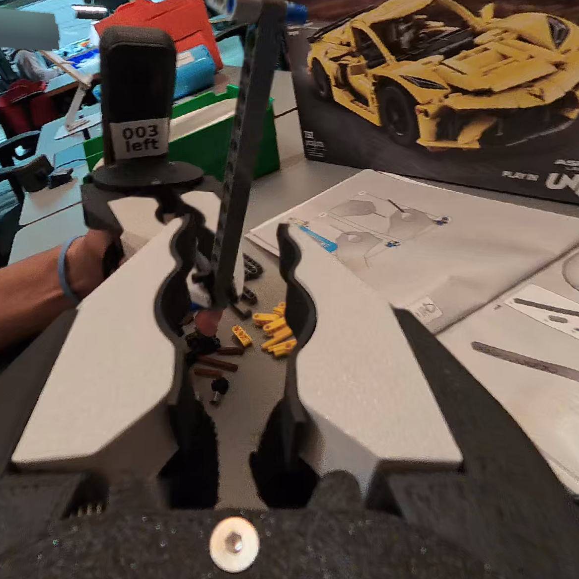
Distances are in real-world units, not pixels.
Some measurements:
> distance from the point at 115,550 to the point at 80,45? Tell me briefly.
Somewhere around 498.3 cm.
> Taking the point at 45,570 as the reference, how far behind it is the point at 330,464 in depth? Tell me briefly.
Approximately 2.5 cm.
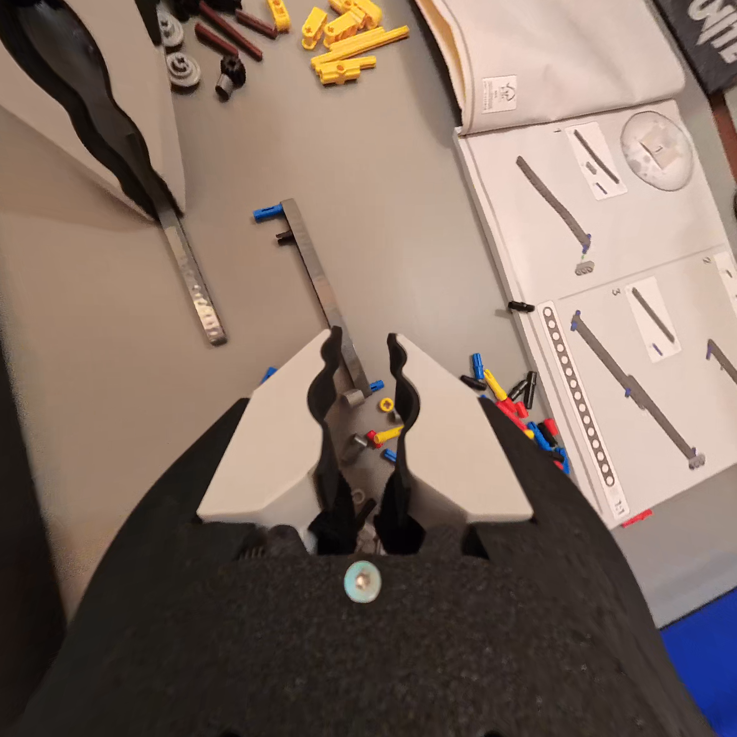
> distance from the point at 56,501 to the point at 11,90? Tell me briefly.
Somewhere around 16.5 cm.
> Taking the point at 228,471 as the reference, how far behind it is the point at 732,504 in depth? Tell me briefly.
Approximately 14.6 cm.
